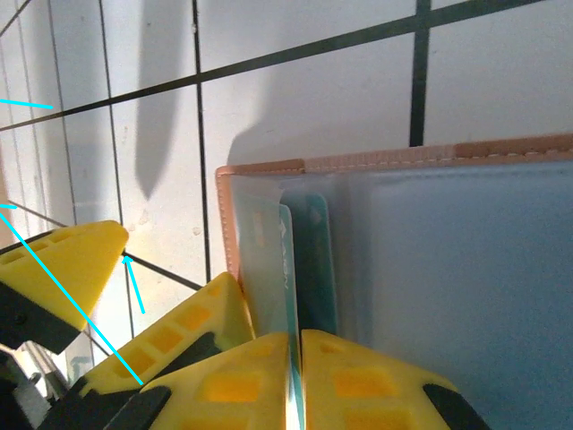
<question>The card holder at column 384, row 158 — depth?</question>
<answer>0.099m</answer>
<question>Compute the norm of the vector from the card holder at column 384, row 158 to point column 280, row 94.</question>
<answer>0.047m</answer>
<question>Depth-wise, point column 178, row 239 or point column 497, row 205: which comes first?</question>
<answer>point column 497, row 205</answer>
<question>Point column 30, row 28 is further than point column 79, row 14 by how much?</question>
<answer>0.082m</answer>
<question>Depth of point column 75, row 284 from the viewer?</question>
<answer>0.190m</answer>
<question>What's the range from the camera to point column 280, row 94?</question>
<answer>0.124m</answer>
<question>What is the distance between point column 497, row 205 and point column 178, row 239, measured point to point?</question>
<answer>0.153m</answer>
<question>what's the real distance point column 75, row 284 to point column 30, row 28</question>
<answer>0.270m</answer>
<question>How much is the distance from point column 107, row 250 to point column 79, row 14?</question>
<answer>0.164m</answer>
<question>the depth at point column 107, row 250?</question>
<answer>0.201m</answer>
